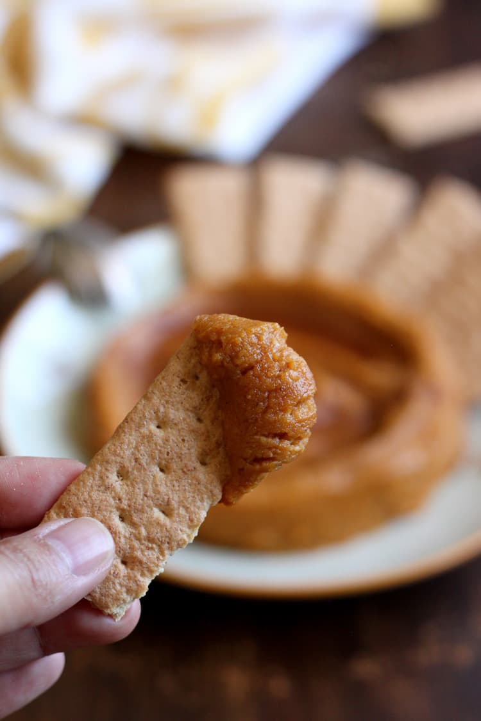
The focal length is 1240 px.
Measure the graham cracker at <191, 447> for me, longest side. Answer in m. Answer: Roughly 0.066 m.
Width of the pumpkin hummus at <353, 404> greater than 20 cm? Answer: no
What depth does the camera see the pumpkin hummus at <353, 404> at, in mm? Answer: The camera is 422 mm from the pumpkin hummus at <353, 404>.
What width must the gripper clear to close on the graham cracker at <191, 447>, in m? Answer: 0.028 m or so.
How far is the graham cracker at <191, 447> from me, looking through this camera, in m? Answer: Estimated at 0.246 m.
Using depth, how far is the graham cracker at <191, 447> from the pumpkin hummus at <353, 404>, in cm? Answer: Looks like 18.2 cm.
